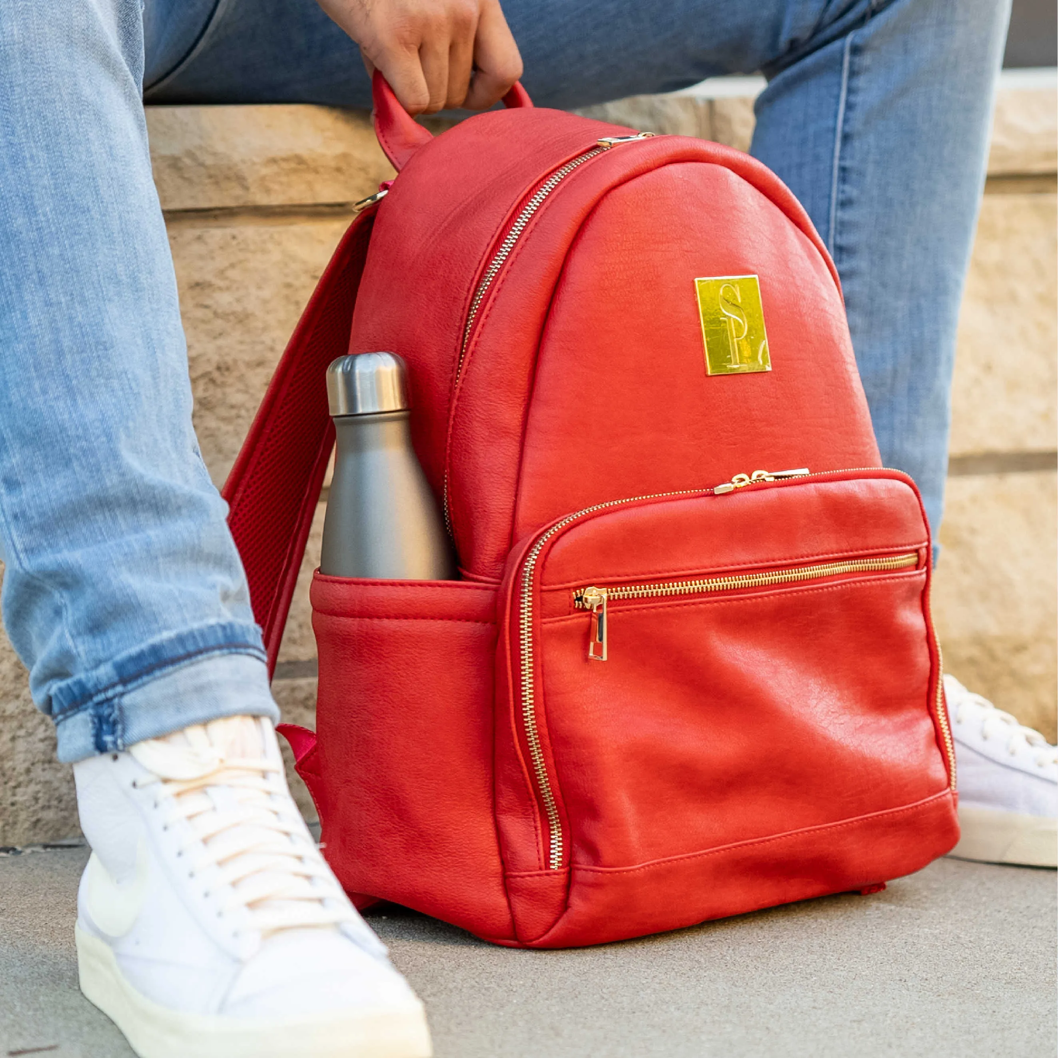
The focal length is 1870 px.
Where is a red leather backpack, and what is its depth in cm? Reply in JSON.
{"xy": [606, 549], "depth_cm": 96.1}
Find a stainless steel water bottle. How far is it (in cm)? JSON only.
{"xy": [379, 479], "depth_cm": 99.9}
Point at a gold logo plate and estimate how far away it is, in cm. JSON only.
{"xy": [732, 324], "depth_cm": 100.9}
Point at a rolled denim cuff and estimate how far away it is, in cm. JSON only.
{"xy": [164, 690], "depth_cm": 81.8}
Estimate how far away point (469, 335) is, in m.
0.996
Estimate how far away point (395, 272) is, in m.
1.047
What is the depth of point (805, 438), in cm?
103.2
